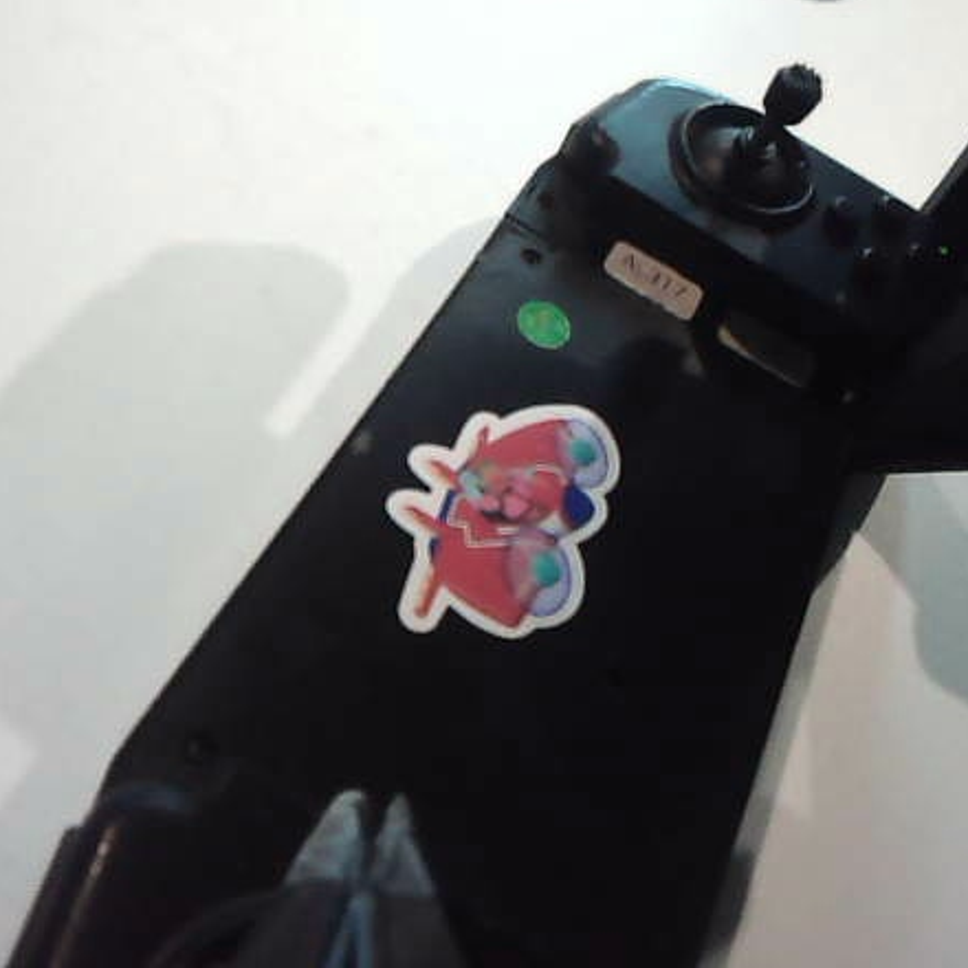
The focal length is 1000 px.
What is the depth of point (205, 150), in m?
0.20
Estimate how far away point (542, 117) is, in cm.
24.2
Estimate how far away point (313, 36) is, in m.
0.23
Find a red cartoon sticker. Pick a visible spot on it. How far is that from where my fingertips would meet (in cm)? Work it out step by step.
Where the fingertips would meet: pixel (369, 843), depth ≈ 9.5 cm
Red cartoon sticker: pixel (504, 515), depth ≈ 15.6 cm
Ahead = object depth - fingertip depth = 15.6 - 9.5 = 6.1 cm
Right of the fingertips ≈ 1.5 cm
Down from the fingertips ≈ -2.7 cm
Total distance = √(ahead² + right² + down²) = √(6.1² + 1.5² + (-2.7)²) = 6.8 cm
